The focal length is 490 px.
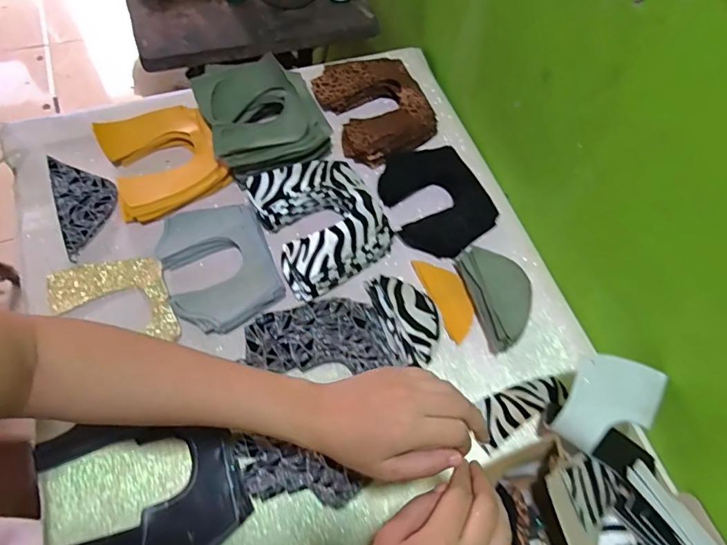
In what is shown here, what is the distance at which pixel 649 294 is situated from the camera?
489mm

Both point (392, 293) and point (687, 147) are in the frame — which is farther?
point (392, 293)

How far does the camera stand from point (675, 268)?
18.12 inches

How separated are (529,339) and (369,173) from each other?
301mm

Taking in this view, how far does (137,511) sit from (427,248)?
16.49 inches

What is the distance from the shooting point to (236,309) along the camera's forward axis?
54.2cm

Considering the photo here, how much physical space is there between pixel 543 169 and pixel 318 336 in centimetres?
33.7

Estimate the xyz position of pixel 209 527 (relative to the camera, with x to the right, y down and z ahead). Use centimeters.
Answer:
(-14.3, 23.6, 45.2)

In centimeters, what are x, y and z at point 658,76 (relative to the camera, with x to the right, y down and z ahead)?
(25.1, -16.7, 41.4)

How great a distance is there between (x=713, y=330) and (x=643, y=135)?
0.633 feet

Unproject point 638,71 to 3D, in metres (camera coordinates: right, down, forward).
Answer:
(0.243, -0.177, 0.429)

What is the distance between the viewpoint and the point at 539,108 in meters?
0.564

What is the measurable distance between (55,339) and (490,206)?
502 mm

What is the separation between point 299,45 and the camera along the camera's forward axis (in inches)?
31.26

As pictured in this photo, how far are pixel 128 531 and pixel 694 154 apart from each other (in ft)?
1.995

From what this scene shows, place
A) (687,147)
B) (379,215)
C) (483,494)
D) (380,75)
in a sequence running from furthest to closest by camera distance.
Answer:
(380,75) → (379,215) → (687,147) → (483,494)

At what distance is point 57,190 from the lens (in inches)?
23.84

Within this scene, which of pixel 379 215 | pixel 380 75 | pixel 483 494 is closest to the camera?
pixel 483 494

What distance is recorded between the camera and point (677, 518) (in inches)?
17.68

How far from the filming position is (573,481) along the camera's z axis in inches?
17.16

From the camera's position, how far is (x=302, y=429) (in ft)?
1.115

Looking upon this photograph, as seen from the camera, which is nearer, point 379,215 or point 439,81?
point 379,215

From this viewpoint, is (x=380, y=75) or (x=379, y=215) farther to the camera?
(x=380, y=75)
